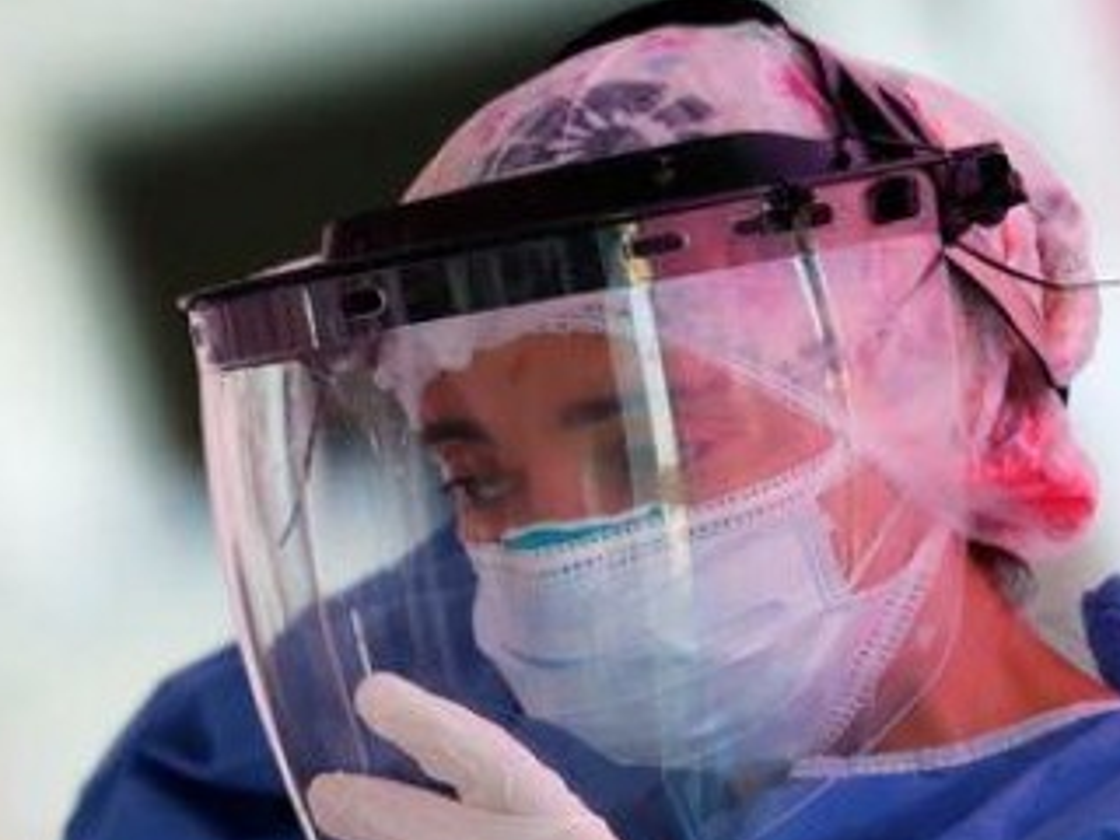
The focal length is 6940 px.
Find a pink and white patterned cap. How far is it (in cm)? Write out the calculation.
Location: (792, 99)
Opposite edges: (575, 57), (1093, 470)
Size in pixels = √((1093 - 575)² + (470 - 57)²) = 662 px
Real size ≈ 17.8 cm
Distance = focal length × real size / size in pixels = 6940 × 17.8 / 662 = 186.6 cm
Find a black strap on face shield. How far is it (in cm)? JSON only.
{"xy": [848, 113], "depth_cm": 186.7}
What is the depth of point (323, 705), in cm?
194.9
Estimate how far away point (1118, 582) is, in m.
1.91
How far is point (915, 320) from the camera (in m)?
1.84
